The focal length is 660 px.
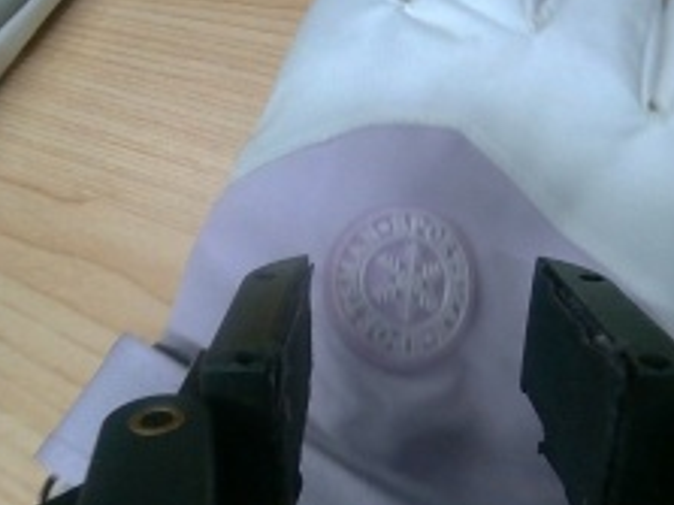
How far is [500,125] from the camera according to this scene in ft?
0.495

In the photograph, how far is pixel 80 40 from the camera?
0.217 m

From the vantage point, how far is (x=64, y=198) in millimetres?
191

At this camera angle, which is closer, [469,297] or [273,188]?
[469,297]

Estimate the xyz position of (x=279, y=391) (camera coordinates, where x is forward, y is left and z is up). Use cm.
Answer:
(7.6, 0.7, -1.6)

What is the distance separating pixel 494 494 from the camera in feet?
0.385

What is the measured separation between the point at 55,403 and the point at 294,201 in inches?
3.09

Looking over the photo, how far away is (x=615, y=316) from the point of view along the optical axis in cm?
8.1

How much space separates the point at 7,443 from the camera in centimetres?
16.2

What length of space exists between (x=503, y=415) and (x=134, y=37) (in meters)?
0.165

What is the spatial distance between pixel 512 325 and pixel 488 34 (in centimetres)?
7.9

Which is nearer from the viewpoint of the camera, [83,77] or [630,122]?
[630,122]

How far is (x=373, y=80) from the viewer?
0.551ft

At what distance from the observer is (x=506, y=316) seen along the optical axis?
0.126 metres

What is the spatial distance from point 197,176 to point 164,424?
0.125 meters

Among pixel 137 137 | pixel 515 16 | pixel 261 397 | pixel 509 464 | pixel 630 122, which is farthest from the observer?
pixel 137 137

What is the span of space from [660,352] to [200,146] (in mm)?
146

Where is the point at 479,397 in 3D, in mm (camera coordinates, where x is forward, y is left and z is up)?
(126, -28, -28)

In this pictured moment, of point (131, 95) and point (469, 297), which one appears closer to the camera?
point (469, 297)

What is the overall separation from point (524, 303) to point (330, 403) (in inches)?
1.71

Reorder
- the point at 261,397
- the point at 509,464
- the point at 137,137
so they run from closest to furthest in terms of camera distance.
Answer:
1. the point at 261,397
2. the point at 509,464
3. the point at 137,137

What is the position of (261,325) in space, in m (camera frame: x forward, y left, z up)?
(0.083, 0.009, -0.009)

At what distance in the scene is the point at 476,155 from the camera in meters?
0.147
